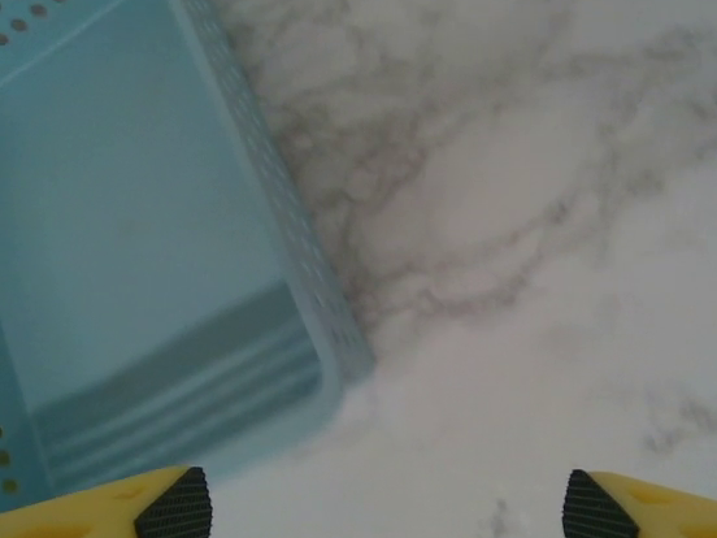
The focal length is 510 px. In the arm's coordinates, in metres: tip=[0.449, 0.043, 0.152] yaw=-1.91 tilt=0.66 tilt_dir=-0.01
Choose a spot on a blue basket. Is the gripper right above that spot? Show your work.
Blue basket: pixel (160, 319)
Going straight down, the gripper lands at: (465, 427)
Gap right in the image: about -0.156 m
Gap up in the image: about 0.052 m
Image right, in the arm's axes = (cos(yaw), sin(yaw)) = (cos(-1.91), sin(-1.91)) = (-0.333, -0.943)
Image up, in the arm's axes = (-sin(yaw), cos(yaw)) = (0.943, -0.333)
Move = gap right * image right + gap up * image up = -0.156 * (-0.333, -0.943) + 0.052 * (0.943, -0.333) = (0.101, 0.130) m
Goal = tip + move = (0.449, 0.043) + (0.101, 0.130) = (0.550, 0.173) m
Distance to move = sqrt(0.101^2 + 0.130^2) = 0.165 m
Lined up (within 0.02 m)? 0.165 >= 0.02, so no
